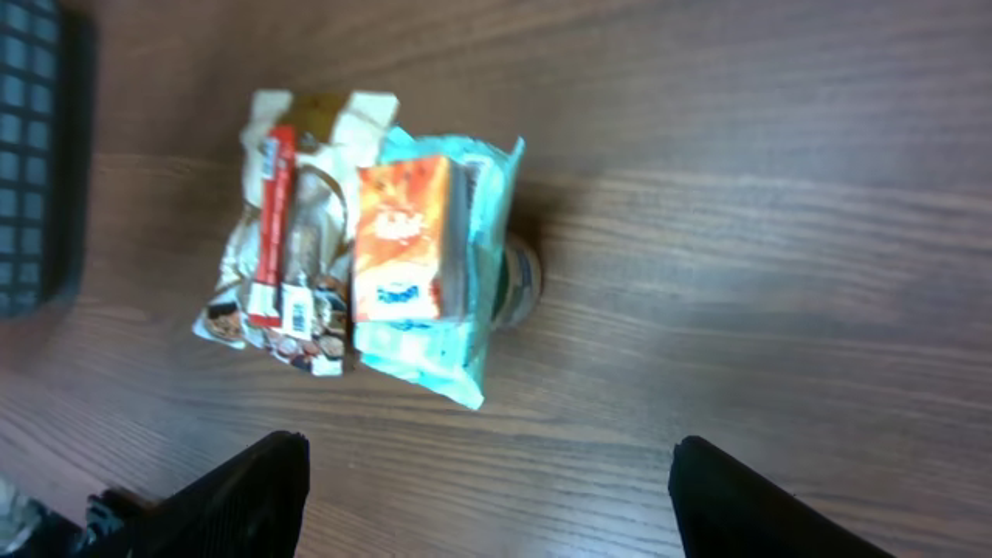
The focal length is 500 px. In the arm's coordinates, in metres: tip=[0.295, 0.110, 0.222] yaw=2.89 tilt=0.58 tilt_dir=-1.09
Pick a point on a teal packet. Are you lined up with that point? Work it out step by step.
Teal packet: pixel (428, 354)
Going straight down, the gripper lands at: (644, 332)
Error right in the picture ≈ -0.085 m
Error up in the picture ≈ -0.002 m
Picture right, in the arm's axes = (cos(yaw), sin(yaw)) = (cos(2.89), sin(2.89)) = (-0.969, 0.249)
Picture up, in the arm's axes = (-sin(yaw), cos(yaw)) = (-0.249, -0.969)
Move = error right · picture right + error up · picture up = -0.085 · (-0.969, 0.249) + (-0.002) · (-0.249, -0.969) = (0.083, -0.019) m
Goal = tip + move = (0.295, 0.110) + (0.083, -0.019) = (0.378, 0.091) m
Distance to move = √(0.083² + (-0.019)²) = 0.085 m
Lined up (within 0.02 m)? 0.085 ≥ 0.02, so no
